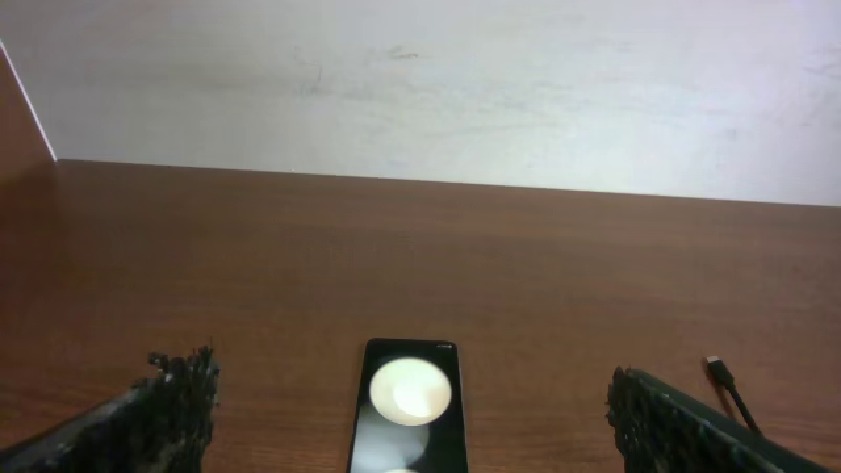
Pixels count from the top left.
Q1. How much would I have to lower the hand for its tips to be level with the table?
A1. The tips are 174 mm up.

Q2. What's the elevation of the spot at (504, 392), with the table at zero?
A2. Its height is 0 mm.

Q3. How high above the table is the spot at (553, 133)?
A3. Its height is 83 mm.

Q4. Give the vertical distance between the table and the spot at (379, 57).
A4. It's 168 mm up.

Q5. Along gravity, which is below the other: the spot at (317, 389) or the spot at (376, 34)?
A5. The spot at (317, 389) is lower.

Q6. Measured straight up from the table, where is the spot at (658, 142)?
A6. Its height is 78 mm.

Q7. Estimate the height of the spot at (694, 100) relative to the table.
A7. Its height is 138 mm.

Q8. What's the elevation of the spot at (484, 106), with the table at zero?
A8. It's 113 mm up.

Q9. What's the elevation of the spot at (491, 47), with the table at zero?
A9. It's 187 mm up.

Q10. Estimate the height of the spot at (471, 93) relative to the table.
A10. It's 129 mm up.

